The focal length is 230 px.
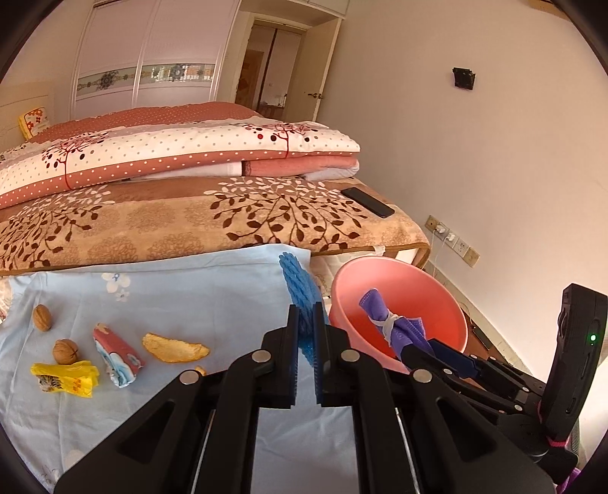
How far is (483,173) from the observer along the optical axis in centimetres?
96.4

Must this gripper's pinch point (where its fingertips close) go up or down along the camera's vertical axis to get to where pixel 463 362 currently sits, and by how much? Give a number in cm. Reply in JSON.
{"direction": "down", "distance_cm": 5.9}

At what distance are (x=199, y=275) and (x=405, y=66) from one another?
1.927m

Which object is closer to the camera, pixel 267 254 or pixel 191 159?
pixel 267 254

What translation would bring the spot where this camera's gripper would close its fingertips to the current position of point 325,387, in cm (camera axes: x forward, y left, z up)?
(-6.2, -0.7, -1.1)

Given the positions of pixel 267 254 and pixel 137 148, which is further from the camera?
pixel 137 148

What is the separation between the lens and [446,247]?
1.241m

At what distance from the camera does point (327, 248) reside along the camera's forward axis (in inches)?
18.69

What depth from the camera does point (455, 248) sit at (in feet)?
3.831

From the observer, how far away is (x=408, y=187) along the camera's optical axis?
1.462 metres

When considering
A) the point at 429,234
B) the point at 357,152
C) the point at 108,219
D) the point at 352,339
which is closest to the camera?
the point at 352,339

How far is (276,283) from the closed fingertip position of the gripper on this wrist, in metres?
0.203

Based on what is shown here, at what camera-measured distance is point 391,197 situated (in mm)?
1613

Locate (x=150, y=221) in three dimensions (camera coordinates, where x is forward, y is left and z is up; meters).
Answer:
(0.365, 0.287, 0.054)

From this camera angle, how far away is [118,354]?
15.8cm

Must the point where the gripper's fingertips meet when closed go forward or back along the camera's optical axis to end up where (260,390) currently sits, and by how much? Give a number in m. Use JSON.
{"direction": "back", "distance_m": 0.063}

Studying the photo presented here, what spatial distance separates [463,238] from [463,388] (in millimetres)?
1335

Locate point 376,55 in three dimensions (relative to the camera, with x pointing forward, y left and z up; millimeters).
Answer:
(1433, -623, 1699)

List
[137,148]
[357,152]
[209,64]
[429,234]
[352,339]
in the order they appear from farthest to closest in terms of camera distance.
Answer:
[209,64]
[429,234]
[357,152]
[137,148]
[352,339]

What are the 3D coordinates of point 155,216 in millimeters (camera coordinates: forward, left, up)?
(379, 285, 65)

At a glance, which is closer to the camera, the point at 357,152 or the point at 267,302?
the point at 267,302

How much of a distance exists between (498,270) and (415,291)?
1009 millimetres

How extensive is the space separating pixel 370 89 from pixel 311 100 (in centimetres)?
90.3

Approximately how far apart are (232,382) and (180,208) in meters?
0.434

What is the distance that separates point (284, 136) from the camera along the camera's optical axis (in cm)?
55.6

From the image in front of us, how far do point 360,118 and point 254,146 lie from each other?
5.476 feet

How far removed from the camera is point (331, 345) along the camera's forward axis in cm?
9.0
